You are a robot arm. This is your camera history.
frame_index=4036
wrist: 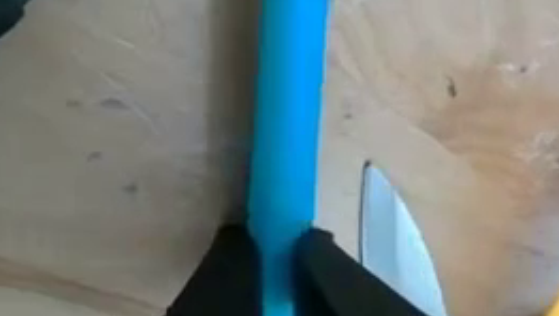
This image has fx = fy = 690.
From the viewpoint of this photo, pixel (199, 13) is 9.0 centimeters away.
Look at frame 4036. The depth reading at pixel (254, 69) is 9.8 centimeters.
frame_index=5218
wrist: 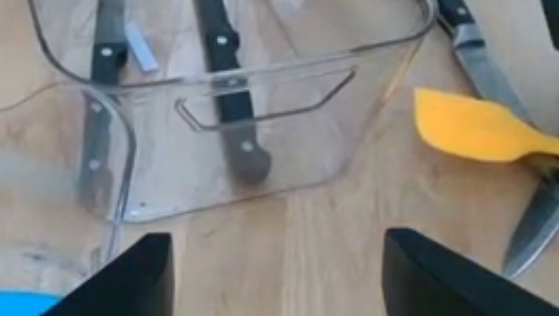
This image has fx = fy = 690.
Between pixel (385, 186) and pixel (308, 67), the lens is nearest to pixel (308, 67).
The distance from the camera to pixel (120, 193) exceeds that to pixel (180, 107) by 5.6 centimeters.
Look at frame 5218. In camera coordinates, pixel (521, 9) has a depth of 48.8 centimeters.
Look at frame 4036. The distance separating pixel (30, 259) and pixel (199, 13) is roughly 4.0 centimeters.
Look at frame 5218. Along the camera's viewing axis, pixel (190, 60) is 40.8 centimeters out.
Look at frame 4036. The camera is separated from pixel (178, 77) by 9.2 centimeters.
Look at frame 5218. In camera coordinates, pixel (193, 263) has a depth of 32.4 centimeters.
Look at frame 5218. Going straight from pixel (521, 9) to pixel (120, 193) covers 31.6 centimeters.
